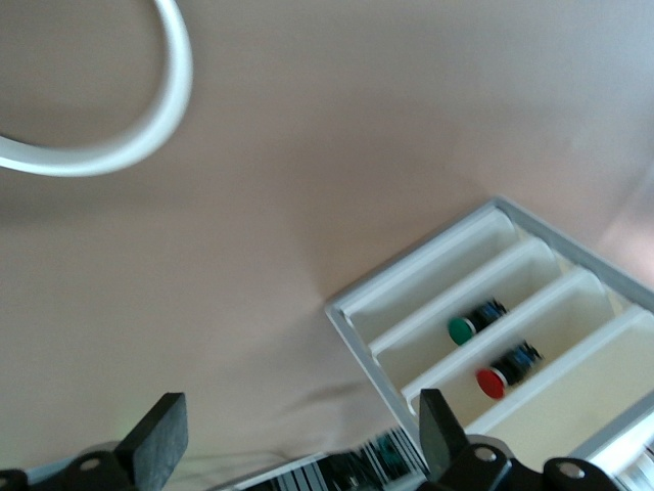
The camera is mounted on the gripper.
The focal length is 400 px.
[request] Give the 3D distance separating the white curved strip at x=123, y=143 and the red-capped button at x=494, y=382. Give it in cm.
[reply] roughly 44.3 cm
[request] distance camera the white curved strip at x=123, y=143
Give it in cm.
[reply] Looks like 29.3 cm.
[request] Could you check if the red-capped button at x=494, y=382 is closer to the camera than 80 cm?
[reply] Yes
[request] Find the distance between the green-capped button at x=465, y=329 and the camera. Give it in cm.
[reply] I'd say 48.4 cm.
